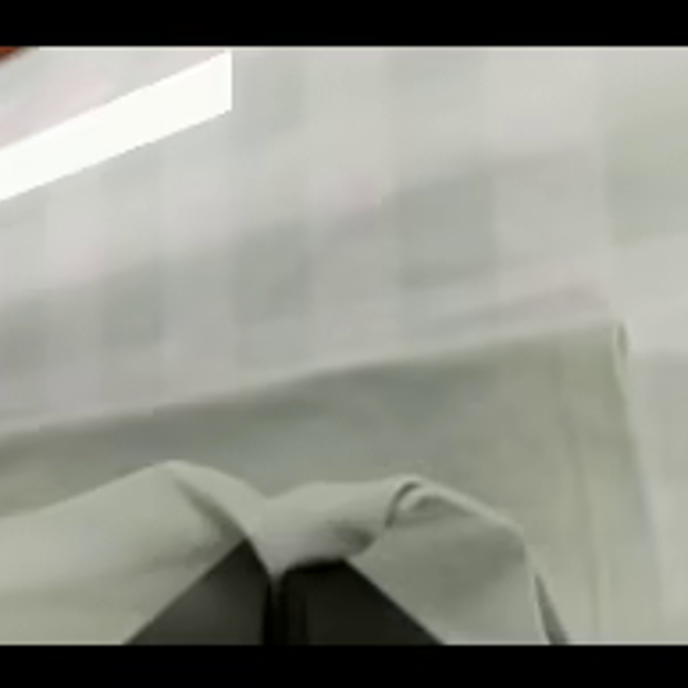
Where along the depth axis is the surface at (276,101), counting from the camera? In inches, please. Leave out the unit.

14.7

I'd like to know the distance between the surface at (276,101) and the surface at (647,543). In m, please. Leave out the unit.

0.238

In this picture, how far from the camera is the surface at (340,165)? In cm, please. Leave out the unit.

35.1

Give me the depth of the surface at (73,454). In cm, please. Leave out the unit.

39.2

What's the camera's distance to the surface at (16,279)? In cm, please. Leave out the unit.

43.3

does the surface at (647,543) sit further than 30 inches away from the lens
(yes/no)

No.

